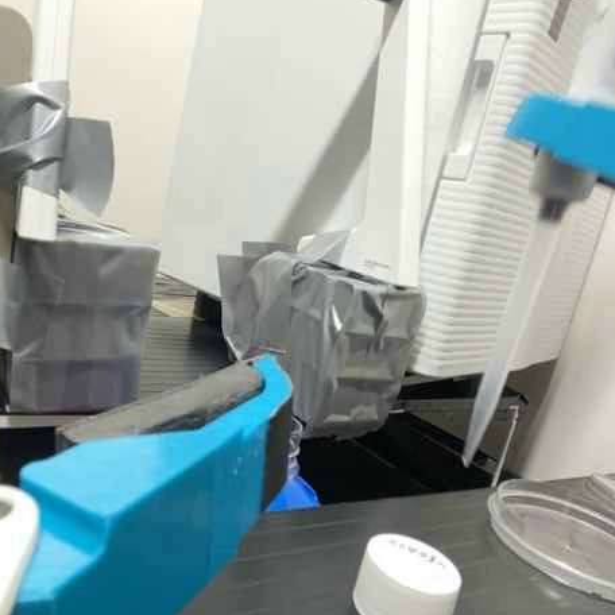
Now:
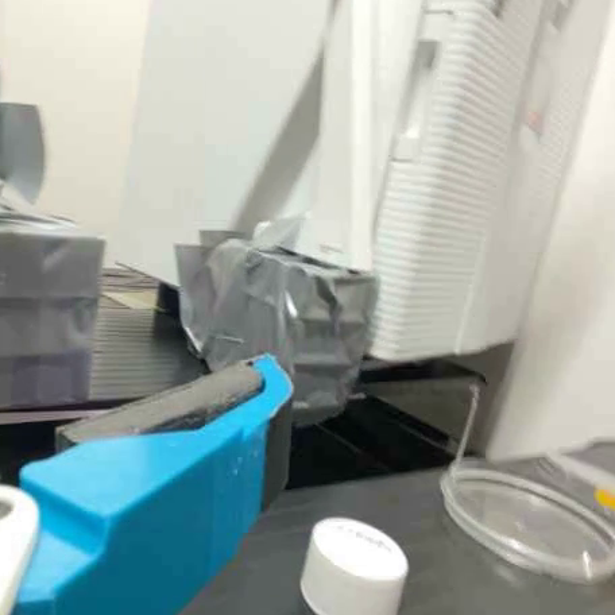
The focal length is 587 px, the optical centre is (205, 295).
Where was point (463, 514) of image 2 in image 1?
[510, 533]
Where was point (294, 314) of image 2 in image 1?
[339, 328]
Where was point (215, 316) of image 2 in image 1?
[257, 327]
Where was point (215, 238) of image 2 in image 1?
[258, 249]
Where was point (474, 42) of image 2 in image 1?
[529, 63]
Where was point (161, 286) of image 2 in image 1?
[198, 295]
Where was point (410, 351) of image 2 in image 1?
[453, 368]
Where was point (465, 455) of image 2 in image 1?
[503, 475]
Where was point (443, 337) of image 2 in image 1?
[486, 356]
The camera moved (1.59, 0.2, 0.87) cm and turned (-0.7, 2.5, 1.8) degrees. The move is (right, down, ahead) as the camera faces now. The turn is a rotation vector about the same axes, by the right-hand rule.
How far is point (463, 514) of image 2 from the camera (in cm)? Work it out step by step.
Match in image 1: (510, 533)
Lens distortion: small
Without the rotation = (510, 533) rotated by (0.7, -2.5, -1.8) degrees = (484, 511)
Disparity in x = 484 - 463 = 21 px
Pixels from centre = 484 - 205 = 279 px
Depth = (focal length · move right - pixels from centre · move ahead) / disparity = (587 · 1.59 - 279 · 0.87) / 21 = (933.33 - 242.73) / 21 = 690.6 / 21 = 32.9 cm
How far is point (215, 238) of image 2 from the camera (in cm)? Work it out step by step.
Match in image 1: (258, 249)
Lens distortion: small
Without the rotation = (258, 249) rotated by (0.7, -2.5, -1.8) degrees = (231, 241)
Disparity in x = 231 - 215 = 16 px
Pixels from centre = 231 - 205 = 26 px
Depth = (focal length · move right - pixels from centre · move ahead) / disparity = (587 · 1.59 - 26 · 0.87) / 16 = (933.33 - 22.62) / 16 = 910.71 / 16 = 56.9 cm
